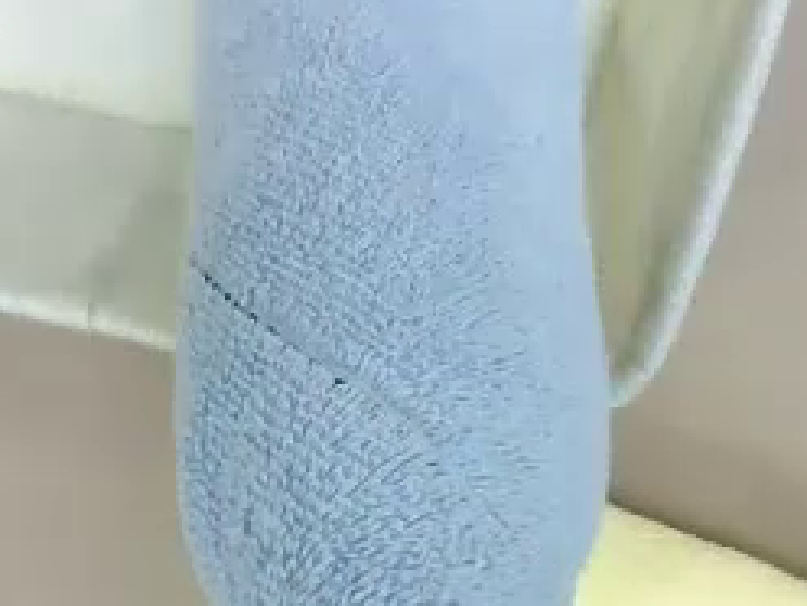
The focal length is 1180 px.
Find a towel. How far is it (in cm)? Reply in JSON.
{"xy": [379, 418], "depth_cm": 13.1}
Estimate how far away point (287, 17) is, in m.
0.17
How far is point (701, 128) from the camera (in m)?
0.27
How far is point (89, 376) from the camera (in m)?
0.46
